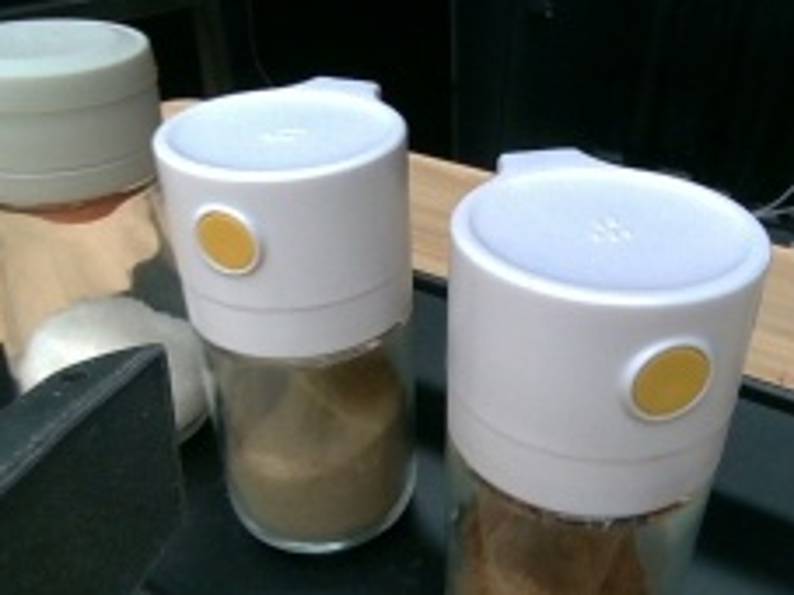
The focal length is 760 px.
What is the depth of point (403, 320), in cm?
20.2
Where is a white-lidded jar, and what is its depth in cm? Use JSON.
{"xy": [40, 85], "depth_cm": 18.9}
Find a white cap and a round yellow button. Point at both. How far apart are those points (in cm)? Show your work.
White cap: pixel (606, 257), depth ≈ 13.4 cm
Round yellow button: pixel (673, 376), depth ≈ 12.9 cm
Difference in the image plane ≈ 2.3 cm
Depth difference = 13.4 − 12.9 = 0.5 cm
Distance = √(difference in the image plane² + depth difference²) = √(2.3² + 0.5²) = 2.4 cm
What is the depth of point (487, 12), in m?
1.38
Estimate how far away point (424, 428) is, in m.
0.29
